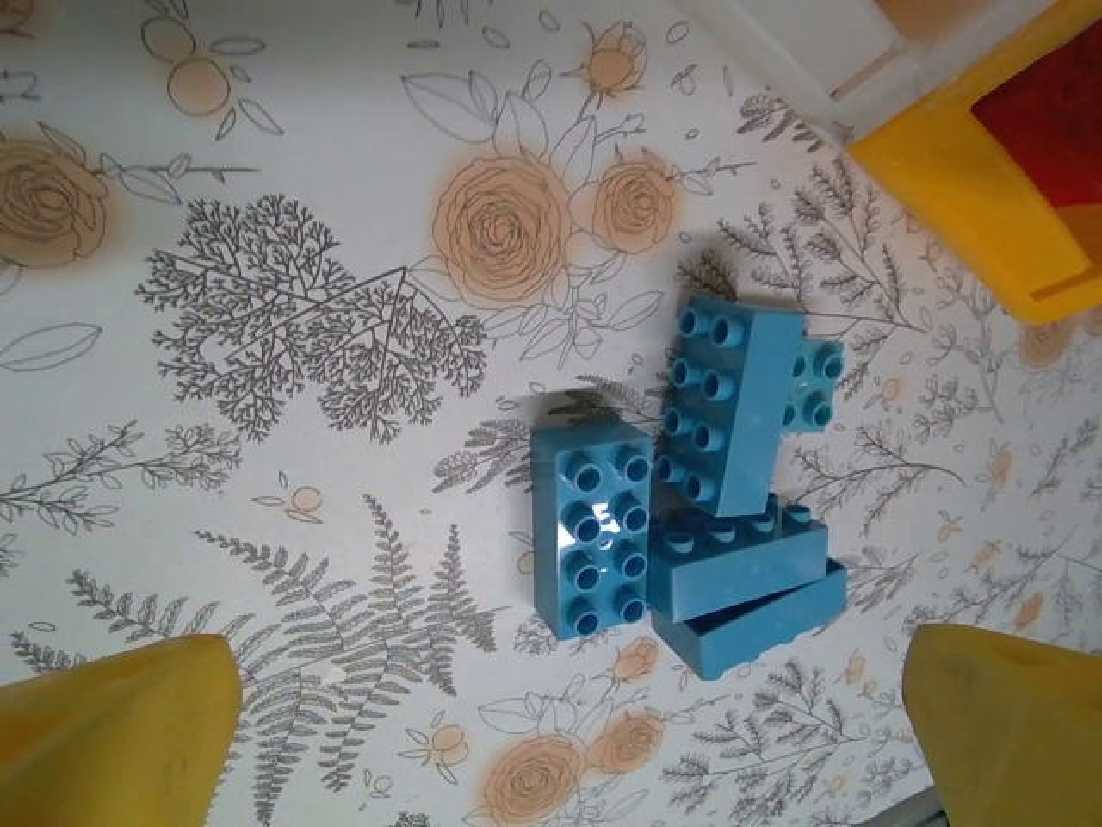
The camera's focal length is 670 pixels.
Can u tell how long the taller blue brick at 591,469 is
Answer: 6.6 centimetres
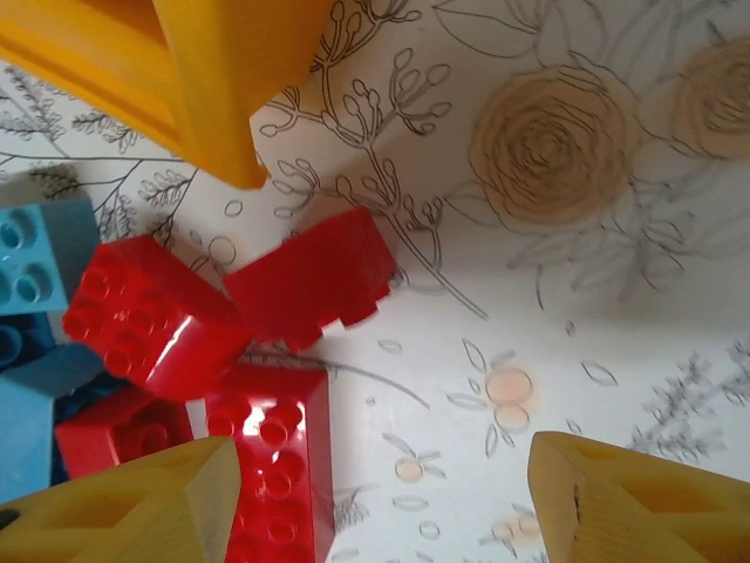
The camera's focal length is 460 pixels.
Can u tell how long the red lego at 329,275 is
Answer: 4.2 centimetres
